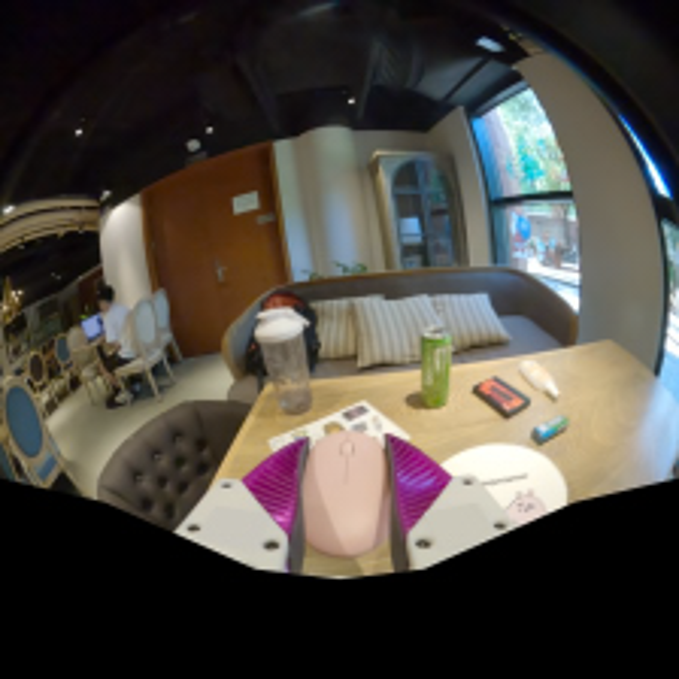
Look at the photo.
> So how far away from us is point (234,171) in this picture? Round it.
Approx. 258 centimeters
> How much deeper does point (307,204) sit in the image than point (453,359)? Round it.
Approx. 163 centimeters
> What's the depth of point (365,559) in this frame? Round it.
Approx. 23 centimeters
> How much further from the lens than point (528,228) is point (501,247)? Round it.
Approx. 45 centimeters
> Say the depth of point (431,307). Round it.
Approx. 138 centimeters
